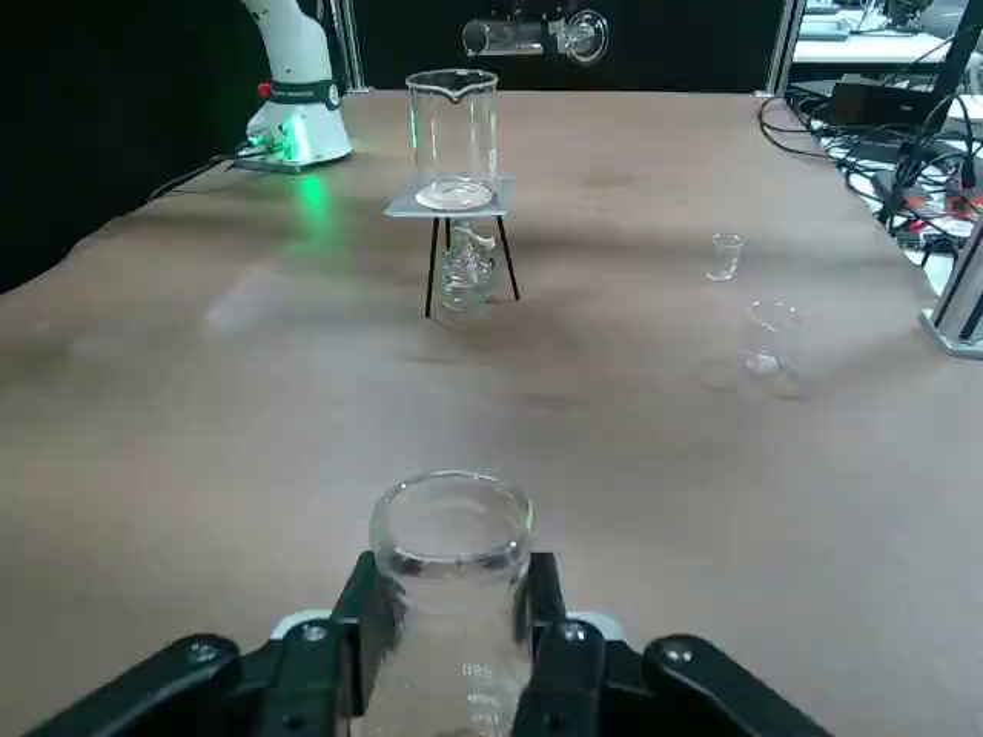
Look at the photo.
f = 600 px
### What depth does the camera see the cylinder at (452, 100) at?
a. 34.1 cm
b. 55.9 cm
b.

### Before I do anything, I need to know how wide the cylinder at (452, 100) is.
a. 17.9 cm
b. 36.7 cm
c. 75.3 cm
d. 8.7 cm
d.

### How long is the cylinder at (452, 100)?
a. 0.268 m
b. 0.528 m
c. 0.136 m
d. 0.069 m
c.

